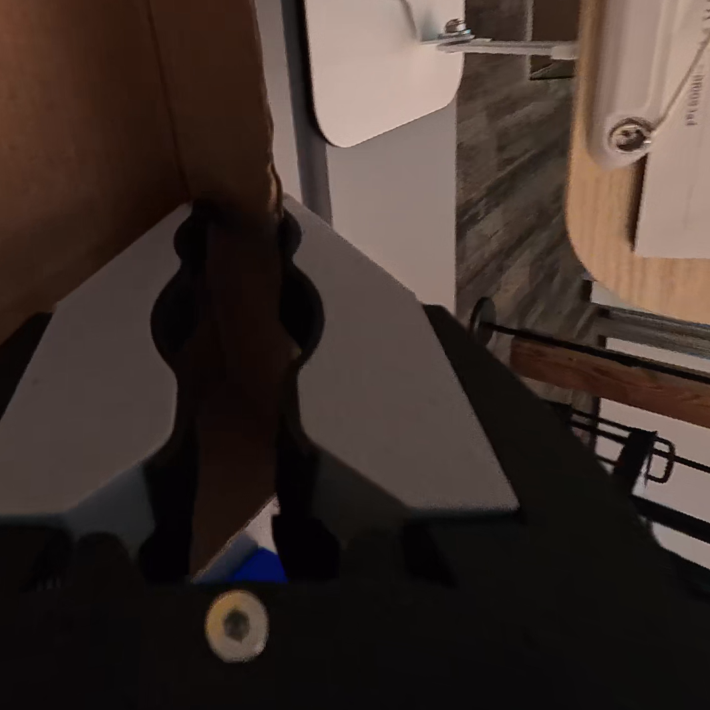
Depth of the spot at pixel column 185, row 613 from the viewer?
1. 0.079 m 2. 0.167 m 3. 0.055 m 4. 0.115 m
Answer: 3. 0.055 m
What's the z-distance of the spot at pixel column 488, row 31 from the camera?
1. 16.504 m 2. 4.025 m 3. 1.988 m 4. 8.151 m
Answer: 3. 1.988 m
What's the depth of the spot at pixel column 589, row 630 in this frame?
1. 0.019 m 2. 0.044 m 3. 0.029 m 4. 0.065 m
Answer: 4. 0.065 m
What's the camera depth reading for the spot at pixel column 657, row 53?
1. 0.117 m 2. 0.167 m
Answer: 2. 0.167 m
